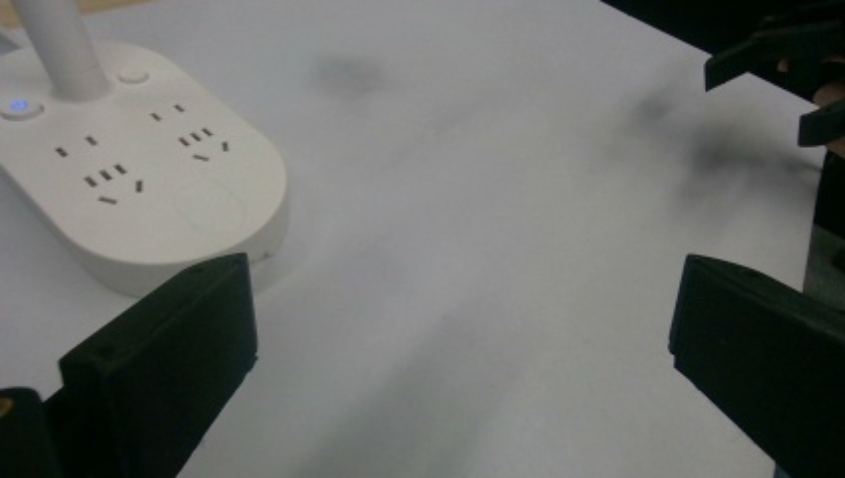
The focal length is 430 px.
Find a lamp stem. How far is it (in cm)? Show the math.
Position in the image: (58, 46)
Endpoints: (39, 57), (86, 34)
Span in pixels = sqrt((86 - 39)^2 + (57 - 34)^2) = 52 px
Physical span ≈ 2.3 cm
Distance = focal length * physical span / span in pixels = 430 * 2.3 / 52 = 19.0 cm
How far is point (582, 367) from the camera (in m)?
0.22
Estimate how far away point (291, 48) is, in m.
0.34
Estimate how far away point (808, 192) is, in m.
0.37
